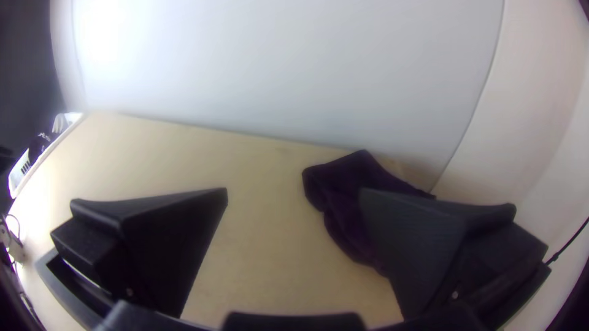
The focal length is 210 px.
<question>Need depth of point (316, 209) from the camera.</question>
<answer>0.390 m</answer>
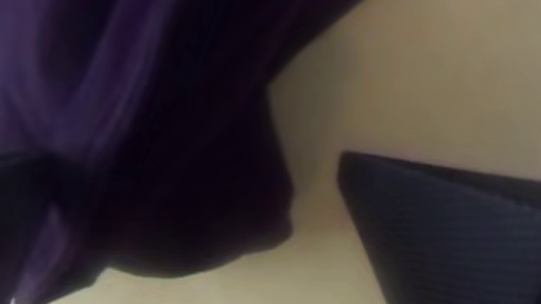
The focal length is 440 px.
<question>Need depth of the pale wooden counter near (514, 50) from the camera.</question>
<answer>0.189 m</answer>
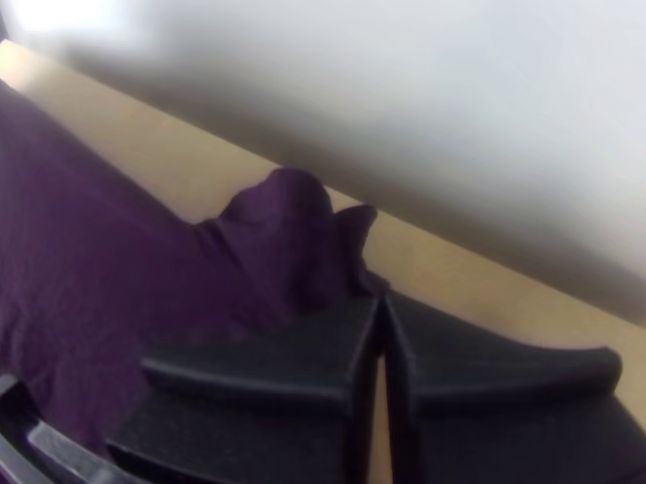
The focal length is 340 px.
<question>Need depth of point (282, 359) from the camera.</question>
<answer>0.049 m</answer>
